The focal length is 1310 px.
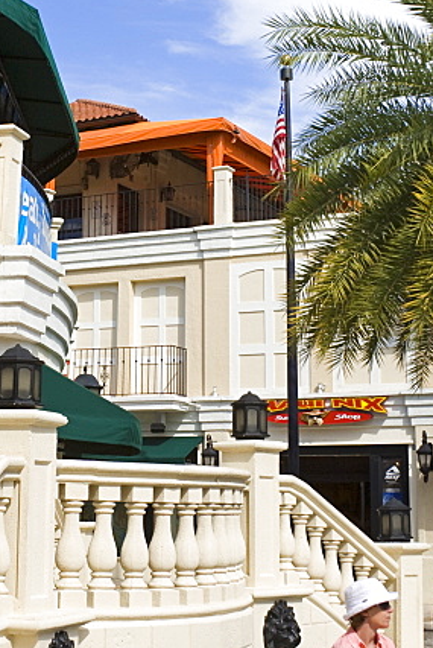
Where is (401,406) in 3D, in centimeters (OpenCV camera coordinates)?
(411, 181, 3001)

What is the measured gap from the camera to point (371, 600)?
24.4 feet

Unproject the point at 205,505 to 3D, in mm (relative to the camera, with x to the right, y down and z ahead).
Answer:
(-84, 1290, 9585)

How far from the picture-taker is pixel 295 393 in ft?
81.7

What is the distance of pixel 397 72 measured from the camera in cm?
1638

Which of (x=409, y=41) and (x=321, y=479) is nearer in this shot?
(x=409, y=41)

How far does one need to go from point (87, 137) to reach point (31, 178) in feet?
74.0

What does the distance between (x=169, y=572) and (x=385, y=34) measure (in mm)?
9397

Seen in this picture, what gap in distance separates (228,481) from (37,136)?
10.6 metres

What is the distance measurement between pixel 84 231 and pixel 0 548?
94.7ft

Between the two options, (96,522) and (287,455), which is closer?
(96,522)

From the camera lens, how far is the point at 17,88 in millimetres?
17032

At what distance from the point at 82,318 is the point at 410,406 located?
874 centimetres

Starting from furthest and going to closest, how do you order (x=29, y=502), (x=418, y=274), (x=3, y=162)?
(x=418, y=274), (x=3, y=162), (x=29, y=502)

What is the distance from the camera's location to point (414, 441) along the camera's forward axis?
29.8 m

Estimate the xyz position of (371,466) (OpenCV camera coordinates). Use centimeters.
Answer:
(344, 314, 3016)

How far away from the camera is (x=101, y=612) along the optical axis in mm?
8494

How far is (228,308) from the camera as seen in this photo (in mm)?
31686

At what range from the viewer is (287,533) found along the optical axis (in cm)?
1121

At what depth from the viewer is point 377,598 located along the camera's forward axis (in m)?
7.42

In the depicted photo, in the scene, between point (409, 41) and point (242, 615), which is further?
point (409, 41)

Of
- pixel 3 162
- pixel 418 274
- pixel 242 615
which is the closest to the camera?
pixel 242 615

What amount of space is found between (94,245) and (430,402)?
30.7 feet
